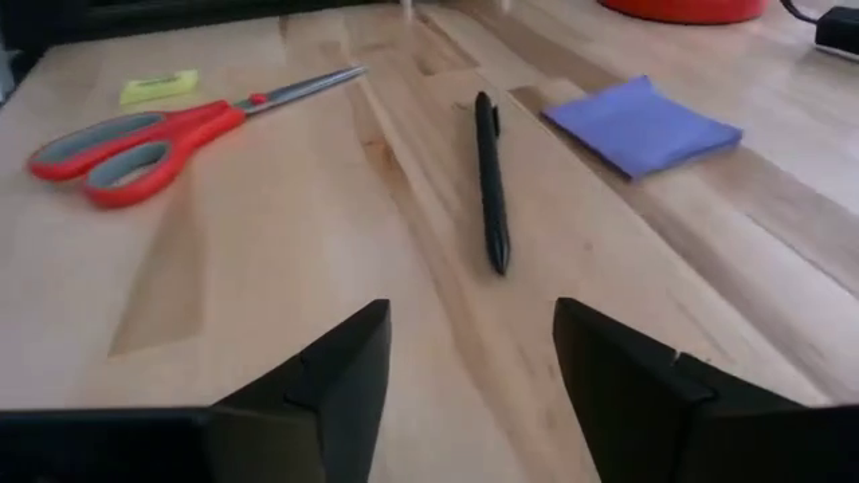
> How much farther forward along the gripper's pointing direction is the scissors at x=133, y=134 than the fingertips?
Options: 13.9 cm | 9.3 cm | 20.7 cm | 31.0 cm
13.9 cm
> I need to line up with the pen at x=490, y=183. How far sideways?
Right by 1.3 cm
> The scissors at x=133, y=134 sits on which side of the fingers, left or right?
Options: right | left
left
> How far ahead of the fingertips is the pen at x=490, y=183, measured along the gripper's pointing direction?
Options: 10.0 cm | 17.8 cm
10.0 cm
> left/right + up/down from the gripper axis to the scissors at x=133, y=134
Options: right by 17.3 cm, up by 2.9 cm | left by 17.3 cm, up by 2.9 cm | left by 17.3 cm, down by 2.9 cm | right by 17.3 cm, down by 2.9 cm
left by 17.3 cm, up by 2.9 cm
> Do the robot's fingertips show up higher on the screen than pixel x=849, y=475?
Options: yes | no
yes
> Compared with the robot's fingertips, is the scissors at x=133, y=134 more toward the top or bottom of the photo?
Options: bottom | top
top
